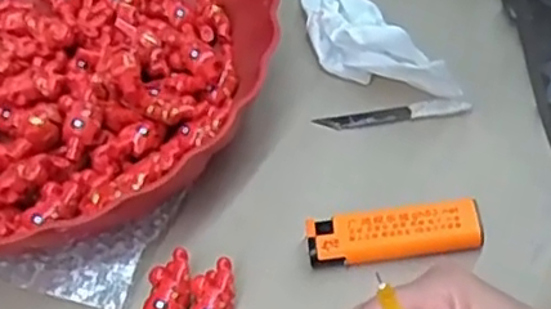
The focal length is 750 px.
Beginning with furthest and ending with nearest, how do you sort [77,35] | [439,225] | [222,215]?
[77,35] → [222,215] → [439,225]

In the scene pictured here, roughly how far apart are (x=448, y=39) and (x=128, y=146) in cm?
19.3

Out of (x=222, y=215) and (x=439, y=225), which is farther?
(x=222, y=215)

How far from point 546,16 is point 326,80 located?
0.434 feet

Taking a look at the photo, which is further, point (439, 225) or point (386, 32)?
point (386, 32)

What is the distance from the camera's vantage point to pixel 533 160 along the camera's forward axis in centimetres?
37.5

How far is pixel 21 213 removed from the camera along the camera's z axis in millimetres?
365

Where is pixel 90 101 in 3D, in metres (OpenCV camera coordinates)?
(-0.088, -0.025, 0.386)

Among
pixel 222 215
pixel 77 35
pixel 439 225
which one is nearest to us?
pixel 439 225

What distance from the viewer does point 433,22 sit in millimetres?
446

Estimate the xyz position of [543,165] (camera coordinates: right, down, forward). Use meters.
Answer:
(0.137, 0.005, 0.371)

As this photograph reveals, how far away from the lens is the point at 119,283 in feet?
1.13

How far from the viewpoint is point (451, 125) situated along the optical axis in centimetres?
39.4

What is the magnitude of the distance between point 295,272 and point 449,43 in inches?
6.93

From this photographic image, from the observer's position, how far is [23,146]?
37.3cm

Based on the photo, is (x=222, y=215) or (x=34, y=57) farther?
(x=34, y=57)

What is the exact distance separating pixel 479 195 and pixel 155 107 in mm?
168

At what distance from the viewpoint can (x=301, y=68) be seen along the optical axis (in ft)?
1.42

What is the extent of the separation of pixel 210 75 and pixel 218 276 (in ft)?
0.36

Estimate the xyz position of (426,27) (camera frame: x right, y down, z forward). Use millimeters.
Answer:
(90, -75, 445)

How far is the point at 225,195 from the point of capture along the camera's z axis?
0.39m

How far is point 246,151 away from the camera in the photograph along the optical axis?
1.318 feet

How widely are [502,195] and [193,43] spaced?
17.9cm
